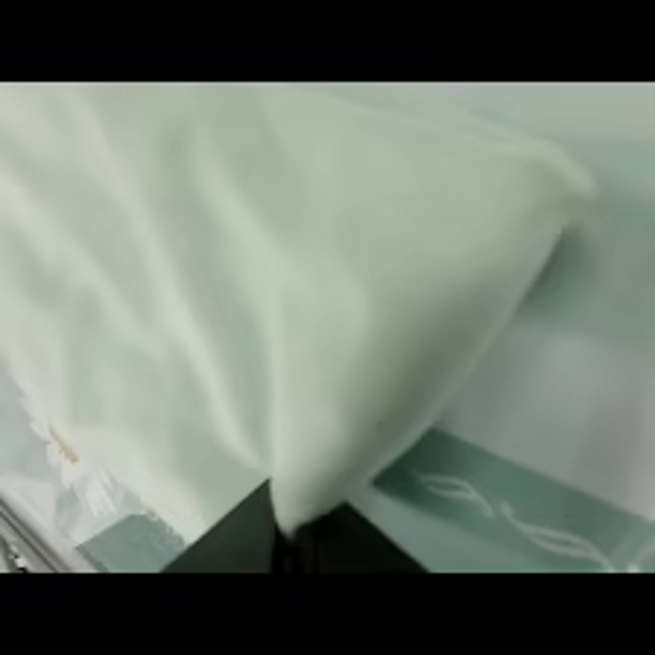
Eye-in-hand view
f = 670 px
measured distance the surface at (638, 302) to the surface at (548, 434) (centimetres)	3.9
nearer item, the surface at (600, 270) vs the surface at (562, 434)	surface at (600, 270)
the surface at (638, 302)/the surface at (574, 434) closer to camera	surface at (638, 302)
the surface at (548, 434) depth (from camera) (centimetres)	15.6
